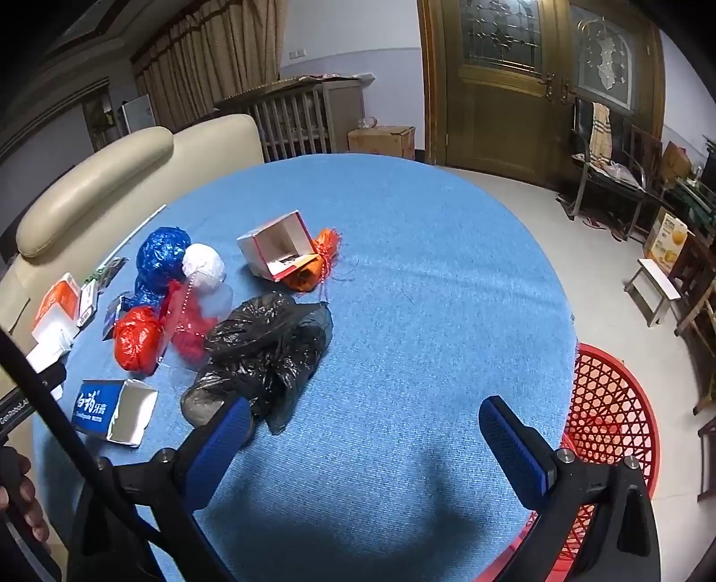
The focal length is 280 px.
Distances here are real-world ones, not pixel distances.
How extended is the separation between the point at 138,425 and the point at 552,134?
2759 millimetres

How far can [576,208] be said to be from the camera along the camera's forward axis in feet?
4.610

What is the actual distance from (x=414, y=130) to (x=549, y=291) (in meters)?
2.376

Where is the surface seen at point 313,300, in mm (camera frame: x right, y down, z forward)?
(-44, -14, 249)

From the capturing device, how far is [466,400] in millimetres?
170

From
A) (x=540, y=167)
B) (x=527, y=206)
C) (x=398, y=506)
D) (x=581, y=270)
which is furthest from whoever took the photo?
(x=540, y=167)

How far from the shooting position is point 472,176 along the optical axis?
200.9cm

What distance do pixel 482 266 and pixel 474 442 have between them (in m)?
0.180

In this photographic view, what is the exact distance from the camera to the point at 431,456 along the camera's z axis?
0.484 feet

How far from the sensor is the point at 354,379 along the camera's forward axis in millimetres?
191

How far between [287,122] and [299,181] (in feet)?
5.780

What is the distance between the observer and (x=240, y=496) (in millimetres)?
136

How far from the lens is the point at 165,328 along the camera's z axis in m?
0.191

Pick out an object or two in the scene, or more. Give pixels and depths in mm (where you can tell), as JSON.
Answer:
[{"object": "red mesh basket", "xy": [609, 421]}, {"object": "black bag", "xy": [264, 349], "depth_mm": 162}]

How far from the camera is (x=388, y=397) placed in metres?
0.179

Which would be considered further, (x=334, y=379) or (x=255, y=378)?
(x=334, y=379)

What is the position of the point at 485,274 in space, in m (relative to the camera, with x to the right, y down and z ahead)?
(0.123, -0.041, 0.253)
